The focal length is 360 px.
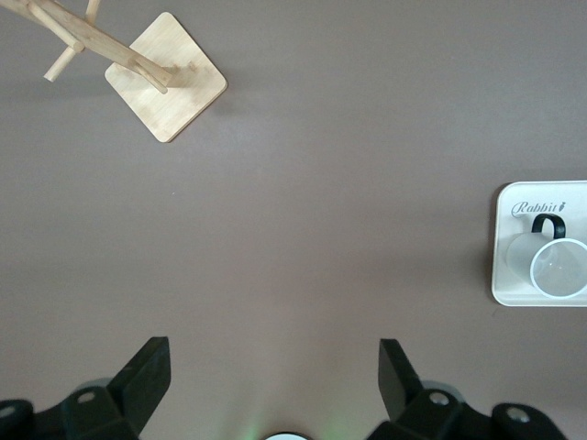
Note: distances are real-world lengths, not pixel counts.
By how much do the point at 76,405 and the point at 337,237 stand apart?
56.1cm

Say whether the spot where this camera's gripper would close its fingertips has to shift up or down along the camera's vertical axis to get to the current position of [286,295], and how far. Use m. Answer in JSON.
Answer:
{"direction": "down", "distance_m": 0.073}

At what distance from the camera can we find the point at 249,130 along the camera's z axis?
2.054ft

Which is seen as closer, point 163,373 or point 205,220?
point 163,373

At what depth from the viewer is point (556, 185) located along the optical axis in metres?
0.598

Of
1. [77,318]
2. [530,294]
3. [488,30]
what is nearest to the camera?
[488,30]

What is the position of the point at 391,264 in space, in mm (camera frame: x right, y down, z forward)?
(172, 74, 645)

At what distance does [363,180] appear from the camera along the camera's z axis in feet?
2.049

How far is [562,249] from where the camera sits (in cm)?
59.0

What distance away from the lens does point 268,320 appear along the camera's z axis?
680mm

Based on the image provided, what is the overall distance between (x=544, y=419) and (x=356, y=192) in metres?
0.546

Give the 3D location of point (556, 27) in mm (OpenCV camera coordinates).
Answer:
(412, -311, 561)

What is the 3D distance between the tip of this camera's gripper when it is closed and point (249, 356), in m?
0.572

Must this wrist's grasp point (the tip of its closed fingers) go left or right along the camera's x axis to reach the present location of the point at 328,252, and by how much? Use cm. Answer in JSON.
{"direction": "right", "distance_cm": 6.9}

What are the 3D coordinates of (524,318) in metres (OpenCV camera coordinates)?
(0.415, 0.173, 0.642)

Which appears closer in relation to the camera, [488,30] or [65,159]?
[488,30]

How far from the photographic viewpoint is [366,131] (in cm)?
61.1

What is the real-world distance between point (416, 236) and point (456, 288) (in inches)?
4.75

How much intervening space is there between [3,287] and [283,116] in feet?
2.162

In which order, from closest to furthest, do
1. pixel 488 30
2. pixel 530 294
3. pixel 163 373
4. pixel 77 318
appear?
pixel 163 373, pixel 488 30, pixel 530 294, pixel 77 318

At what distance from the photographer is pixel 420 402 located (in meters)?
0.104

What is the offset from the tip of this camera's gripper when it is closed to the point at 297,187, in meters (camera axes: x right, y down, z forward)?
(0.012, -0.127, 0.471)

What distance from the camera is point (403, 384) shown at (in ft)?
0.379

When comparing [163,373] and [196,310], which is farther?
[196,310]

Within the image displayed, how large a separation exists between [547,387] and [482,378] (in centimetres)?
11.7

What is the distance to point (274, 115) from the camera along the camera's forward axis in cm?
61.9

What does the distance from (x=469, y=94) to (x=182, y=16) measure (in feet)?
1.653
